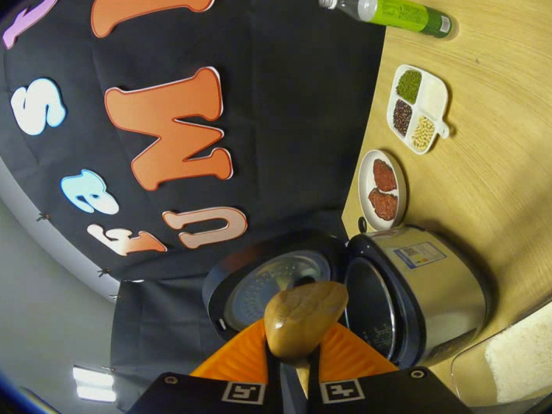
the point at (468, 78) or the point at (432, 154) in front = The point at (468, 78).
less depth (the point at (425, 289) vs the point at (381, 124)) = The point at (425, 289).
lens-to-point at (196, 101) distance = 51.5 centimetres.
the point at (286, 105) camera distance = 55.7 centimetres.
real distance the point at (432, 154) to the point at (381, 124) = 20.3 centimetres.
